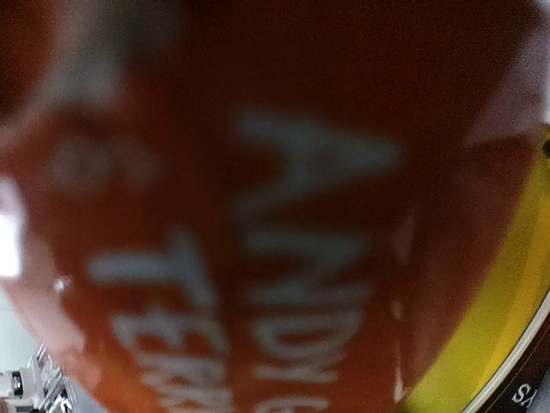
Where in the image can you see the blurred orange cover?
(258,215)

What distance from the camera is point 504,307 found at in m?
0.150

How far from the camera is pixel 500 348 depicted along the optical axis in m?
0.142

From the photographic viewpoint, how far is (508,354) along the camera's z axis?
13.6cm
